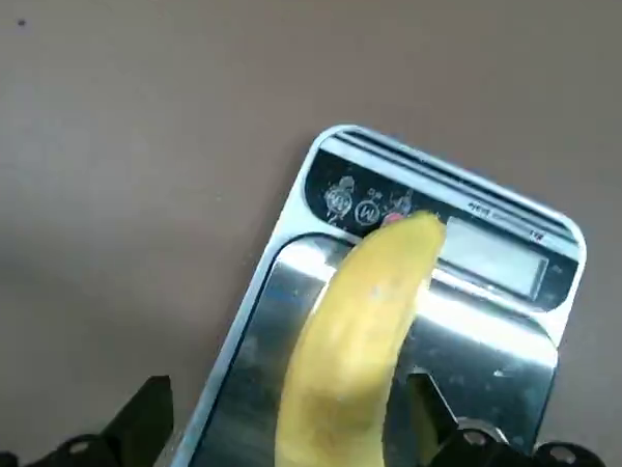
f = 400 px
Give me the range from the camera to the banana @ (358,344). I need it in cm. 14.8
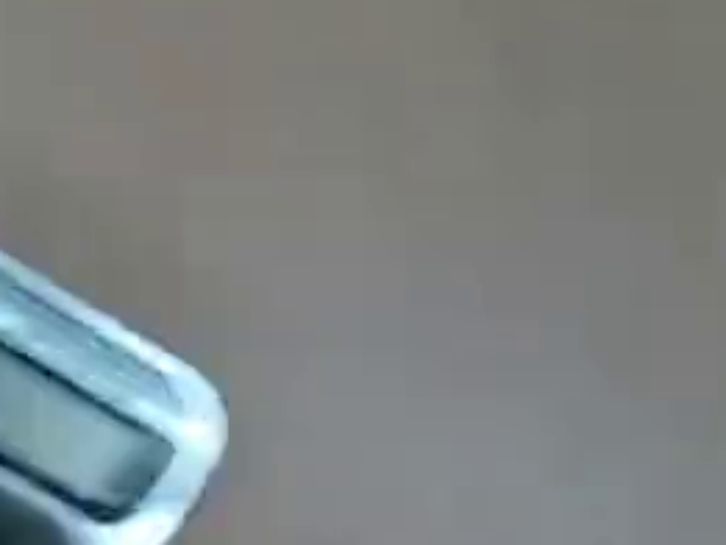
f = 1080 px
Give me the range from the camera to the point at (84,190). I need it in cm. 31.9
